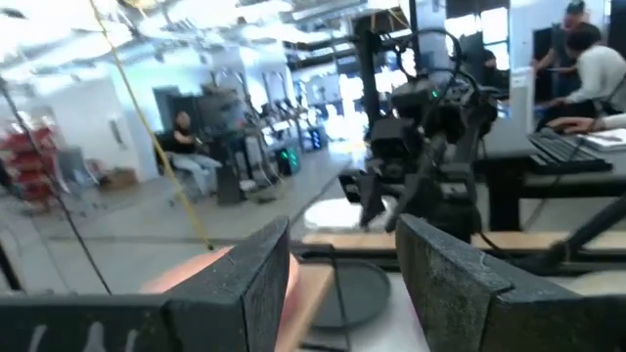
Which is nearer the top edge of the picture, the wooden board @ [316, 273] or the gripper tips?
the gripper tips

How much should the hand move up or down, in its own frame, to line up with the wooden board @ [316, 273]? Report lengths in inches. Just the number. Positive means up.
-8.1

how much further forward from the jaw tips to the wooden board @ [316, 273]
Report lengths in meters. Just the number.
0.254

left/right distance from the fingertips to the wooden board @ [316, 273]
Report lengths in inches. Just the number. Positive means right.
-0.4

